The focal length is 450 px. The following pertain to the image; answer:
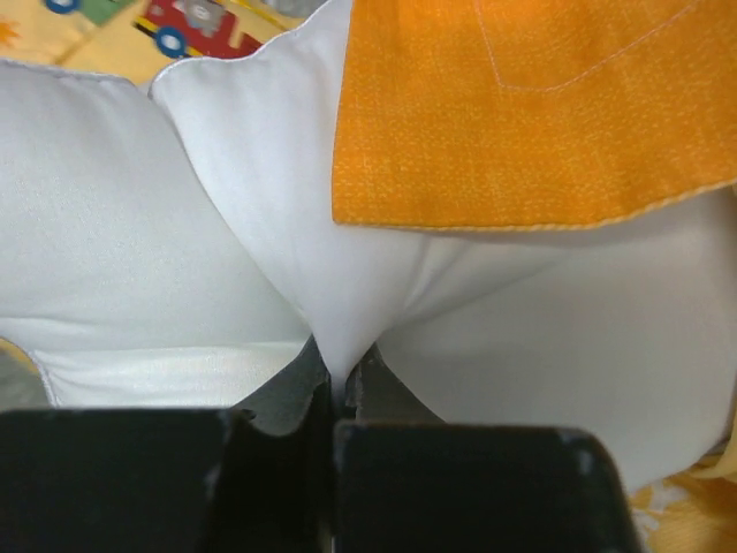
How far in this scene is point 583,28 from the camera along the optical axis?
15.0 cm

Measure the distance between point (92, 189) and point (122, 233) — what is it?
0.01 meters

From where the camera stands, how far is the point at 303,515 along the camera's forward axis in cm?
6.3

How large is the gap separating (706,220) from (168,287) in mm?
187

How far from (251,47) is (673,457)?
313 mm

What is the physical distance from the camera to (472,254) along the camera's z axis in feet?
0.48

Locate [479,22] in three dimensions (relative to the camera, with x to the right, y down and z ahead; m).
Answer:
(0.038, -0.087, 0.152)

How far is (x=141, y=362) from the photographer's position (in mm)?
127

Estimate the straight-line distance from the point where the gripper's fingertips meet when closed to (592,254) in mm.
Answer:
93

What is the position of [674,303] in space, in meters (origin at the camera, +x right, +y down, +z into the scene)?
(0.116, 0.009, 0.168)

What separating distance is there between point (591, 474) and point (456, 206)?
0.11m

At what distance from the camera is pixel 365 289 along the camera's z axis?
0.13 meters

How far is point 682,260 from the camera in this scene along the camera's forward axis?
0.17 metres

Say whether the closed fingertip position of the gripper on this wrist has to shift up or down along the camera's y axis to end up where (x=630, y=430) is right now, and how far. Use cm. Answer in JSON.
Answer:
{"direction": "down", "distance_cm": 4.2}

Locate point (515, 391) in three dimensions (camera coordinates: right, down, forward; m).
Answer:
(0.053, 0.040, 0.162)

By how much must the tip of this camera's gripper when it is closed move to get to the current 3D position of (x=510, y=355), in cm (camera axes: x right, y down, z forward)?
(5.7, 0.9, 1.0)

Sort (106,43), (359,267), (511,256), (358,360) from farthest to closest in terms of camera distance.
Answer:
1. (106,43)
2. (511,256)
3. (359,267)
4. (358,360)

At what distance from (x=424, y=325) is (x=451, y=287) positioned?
0.051 feet

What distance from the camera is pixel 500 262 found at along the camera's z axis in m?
0.15

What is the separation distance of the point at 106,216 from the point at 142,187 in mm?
12

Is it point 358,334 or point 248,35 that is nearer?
point 358,334

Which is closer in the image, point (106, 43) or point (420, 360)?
point (420, 360)

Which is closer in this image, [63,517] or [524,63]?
[63,517]

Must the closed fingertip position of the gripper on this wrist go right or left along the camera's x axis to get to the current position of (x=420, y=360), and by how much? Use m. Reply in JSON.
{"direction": "right", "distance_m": 0.024}

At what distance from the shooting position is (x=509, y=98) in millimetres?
150

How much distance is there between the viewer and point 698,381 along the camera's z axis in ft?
0.57

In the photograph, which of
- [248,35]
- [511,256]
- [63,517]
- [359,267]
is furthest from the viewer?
[248,35]
